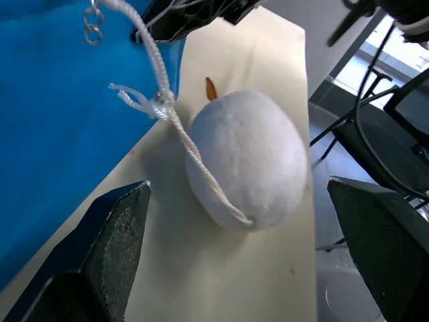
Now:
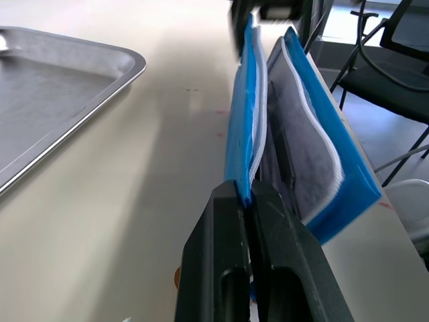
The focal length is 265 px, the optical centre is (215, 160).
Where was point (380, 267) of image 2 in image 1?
out of view
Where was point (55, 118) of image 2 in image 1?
out of view
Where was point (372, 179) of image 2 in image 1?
moved
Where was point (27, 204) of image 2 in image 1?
out of view
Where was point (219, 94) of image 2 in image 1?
hidden
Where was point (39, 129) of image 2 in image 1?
out of view
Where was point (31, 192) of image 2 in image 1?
out of view
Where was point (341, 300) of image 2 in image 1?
on the gripper
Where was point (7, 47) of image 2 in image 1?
out of view
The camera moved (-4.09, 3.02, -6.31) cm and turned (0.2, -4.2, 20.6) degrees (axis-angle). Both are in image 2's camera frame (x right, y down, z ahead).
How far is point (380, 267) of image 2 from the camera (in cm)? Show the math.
In image 1: out of view, so can't triangulate
Depth ~ 14.7 cm
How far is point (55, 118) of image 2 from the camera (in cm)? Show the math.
In image 1: out of view, so can't triangulate
Depth ~ 22.6 cm
